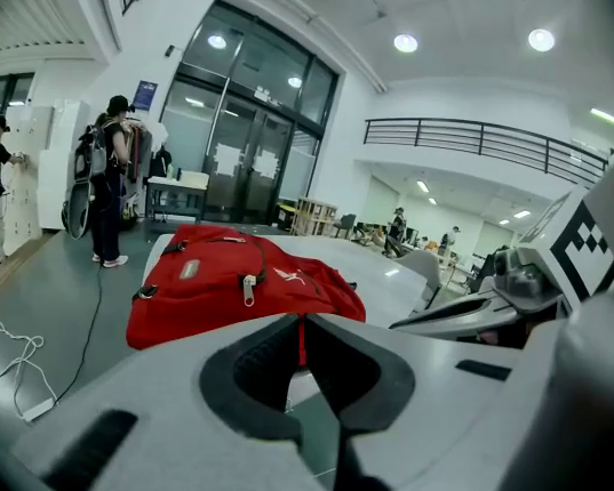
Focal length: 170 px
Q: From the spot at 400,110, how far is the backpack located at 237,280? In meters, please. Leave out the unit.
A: 5.55
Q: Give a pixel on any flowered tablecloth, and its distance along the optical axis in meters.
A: not found
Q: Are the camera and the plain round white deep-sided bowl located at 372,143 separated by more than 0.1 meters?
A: plain round white deep-sided bowl not found
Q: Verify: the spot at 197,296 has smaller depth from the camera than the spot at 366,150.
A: yes
